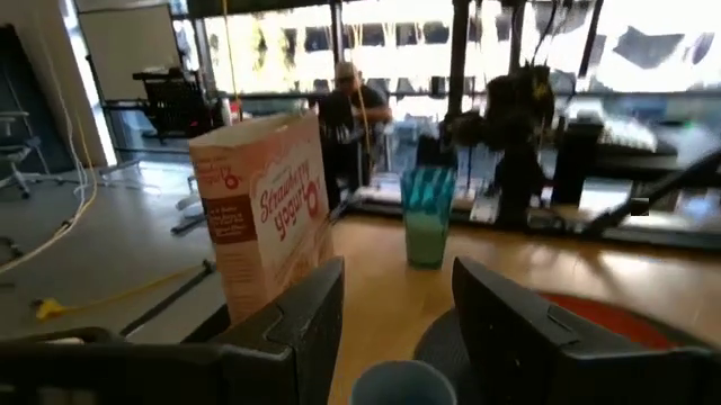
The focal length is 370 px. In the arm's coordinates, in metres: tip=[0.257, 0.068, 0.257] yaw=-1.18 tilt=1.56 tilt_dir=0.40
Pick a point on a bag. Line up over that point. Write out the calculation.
Bag: pixel (256, 158)
Where the gripper would land: below the image
Error right in the image: about -0.098 m
Error up in the image: about 0.192 m
Image right, in the arm's axes = (cos(yaw), sin(yaw)) = (cos(-1.18), sin(-1.18)) = (0.381, -0.925)
Image up, in the arm's axes = (-sin(yaw), cos(yaw)) = (0.925, 0.381)
Move = error right * image right + error up * image up = -0.098 * (0.381, -0.925) + 0.192 * (0.925, 0.381) = (0.140, 0.164) m
Goal = tip + move = (0.257, 0.068) + (0.140, 0.164) = (0.397, 0.232) m
Distance to move = sqrt(0.140^2 + 0.164^2) = 0.216 m
Already lined up (within 0.02 m)? 0.216 >= 0.02, so no
